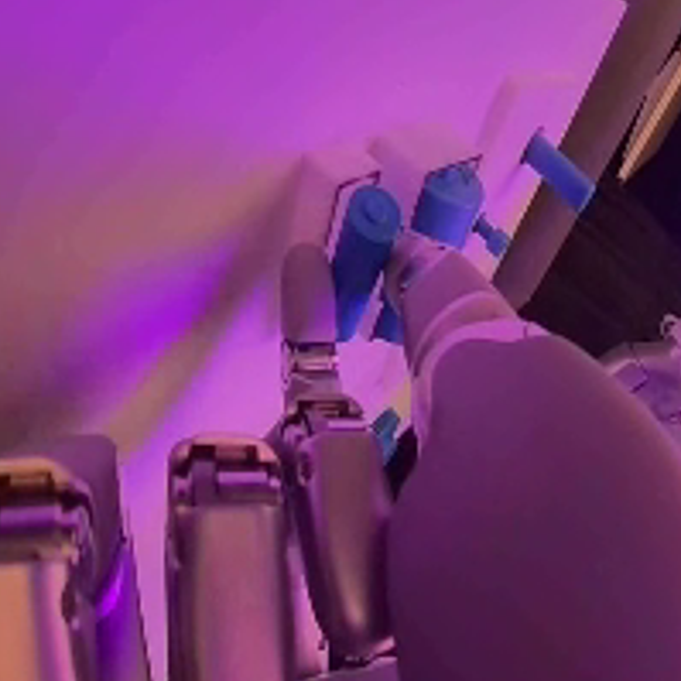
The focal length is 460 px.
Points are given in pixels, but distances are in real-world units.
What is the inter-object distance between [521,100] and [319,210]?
0.130 meters

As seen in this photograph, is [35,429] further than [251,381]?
No

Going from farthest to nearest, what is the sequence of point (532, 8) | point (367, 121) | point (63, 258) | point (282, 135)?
point (532, 8) → point (367, 121) → point (282, 135) → point (63, 258)

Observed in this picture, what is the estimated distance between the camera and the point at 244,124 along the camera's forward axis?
10.3 centimetres

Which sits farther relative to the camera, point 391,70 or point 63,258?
point 391,70

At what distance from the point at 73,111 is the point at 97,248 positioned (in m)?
0.025

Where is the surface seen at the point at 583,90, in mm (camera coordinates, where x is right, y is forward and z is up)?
(165, 278, 145)

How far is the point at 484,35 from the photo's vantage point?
153 mm

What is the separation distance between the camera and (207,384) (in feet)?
0.487

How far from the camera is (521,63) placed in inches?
7.37

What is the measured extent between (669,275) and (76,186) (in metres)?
2.374

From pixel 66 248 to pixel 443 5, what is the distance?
117mm

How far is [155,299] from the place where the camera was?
0.363 feet

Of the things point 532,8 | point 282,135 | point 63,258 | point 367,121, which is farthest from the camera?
point 532,8

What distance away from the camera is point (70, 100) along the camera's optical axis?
6.9 cm

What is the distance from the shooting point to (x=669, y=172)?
1960mm

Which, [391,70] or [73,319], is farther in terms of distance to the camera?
[391,70]

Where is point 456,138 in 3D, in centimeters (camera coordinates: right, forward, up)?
(4.1, 16.0, 6.0)

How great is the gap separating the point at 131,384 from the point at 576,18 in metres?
0.246

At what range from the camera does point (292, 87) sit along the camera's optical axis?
106mm

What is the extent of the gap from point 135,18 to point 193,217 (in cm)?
4.2

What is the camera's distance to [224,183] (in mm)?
108

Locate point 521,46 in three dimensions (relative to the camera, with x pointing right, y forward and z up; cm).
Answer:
(7.6, 17.8, 10.5)
